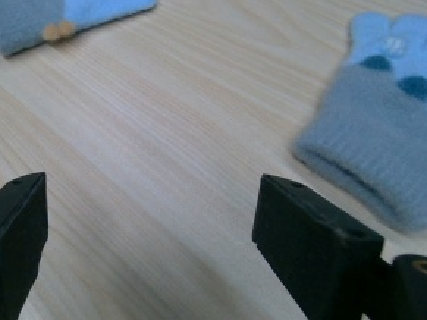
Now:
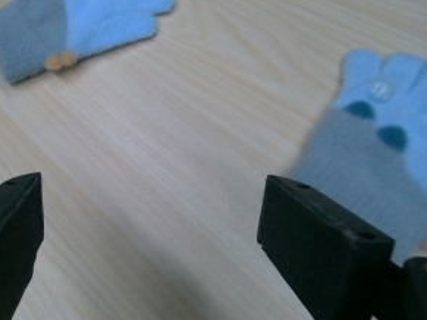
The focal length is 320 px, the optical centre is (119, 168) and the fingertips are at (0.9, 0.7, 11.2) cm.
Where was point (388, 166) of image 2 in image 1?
[412, 116]
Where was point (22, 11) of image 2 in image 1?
out of view
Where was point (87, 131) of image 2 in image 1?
[88, 99]
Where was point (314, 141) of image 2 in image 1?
[330, 98]
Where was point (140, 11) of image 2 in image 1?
out of view
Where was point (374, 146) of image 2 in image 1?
[395, 98]
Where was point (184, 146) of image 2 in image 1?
[192, 109]
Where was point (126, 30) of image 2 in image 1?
[126, 1]
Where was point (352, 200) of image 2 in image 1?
[380, 149]
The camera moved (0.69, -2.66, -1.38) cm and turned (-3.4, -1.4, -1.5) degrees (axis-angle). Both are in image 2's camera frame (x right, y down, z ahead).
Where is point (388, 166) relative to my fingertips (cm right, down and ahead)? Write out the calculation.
In image 1: (412, 116)
Lens distortion: small
Without the rotation = (412, 116) rotated by (3.4, 1.4, 1.5) degrees = (432, 103)
Parallax in y = 103 − 166 = -63 px
Pixels from centre = 103 − 168 = -65 px
Depth = (focal length × move down − pixels from centre × move ahead) / parallax = (320 × (-2.66) − (-65) × (-1.38)) / (-63) = (-851.2 − 89.7) / (-63) = -940.9 / (-63) = 14.9 cm
Right of the camera = (x − centre x) × depth / focal length = (388 − 119) × 14.9 / 320 = 12.5 cm
Down from the camera = (y − centre y) × depth / focal length = (166 − 168) × 14.9 / 320 = -0.1 cm
Offset = (right, down, depth) − fingertips = (12.5, -0.1, 14.9) − (0.9, 0.7, 11.2) = (11.6, -0.8, 3.7) cm
Between the fingers? no
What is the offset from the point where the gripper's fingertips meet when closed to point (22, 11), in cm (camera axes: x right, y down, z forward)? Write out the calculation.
In image 1: out of view, so can't triangulate
Estimated depth ≈ 20.8 cm
Right of the camera = (x − centre x) × depth / focal length = (22 − 119) × 20.8 / 320 = -6.3 cm
Down from the camera = (y − centre y) × depth / focal length = (11 − 168) × 20.8 / 320 = -10.2 cm
Offset = (right, down, depth) − fingertips = (-6.3, -10.2, 20.8) − (0.9, 0.7, 11.2) = (-7.2, -10.9, 9.6) cm
Between the fingers? no
